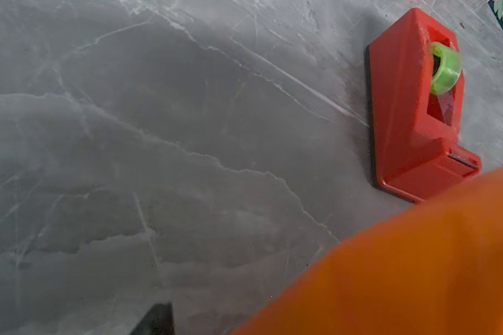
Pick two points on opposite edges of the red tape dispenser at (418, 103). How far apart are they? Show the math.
Physical span ≈ 8.0 cm
Edge pixels: (371, 113), (463, 95)
Apparent span = √((463 − 371)² + (113 − 95)²) = 94 px
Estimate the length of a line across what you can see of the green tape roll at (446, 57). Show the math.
Physical span ≈ 3.7 cm
Edge pixels: (446, 46), (446, 92)
Apparent span = 92 − 46 = 46 px
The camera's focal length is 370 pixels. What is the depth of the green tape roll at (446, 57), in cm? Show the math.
Depth = focal length × physical span / apparent span = 370 × 3.7 / 46 = 29.8 cm
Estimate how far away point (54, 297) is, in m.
0.171
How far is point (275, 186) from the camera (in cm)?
25.9
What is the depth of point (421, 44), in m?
0.321
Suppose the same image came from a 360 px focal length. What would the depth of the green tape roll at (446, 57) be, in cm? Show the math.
Depth = focal length × physical span / apparent span = 360 × 3.7 / 46 = 29.0 cm
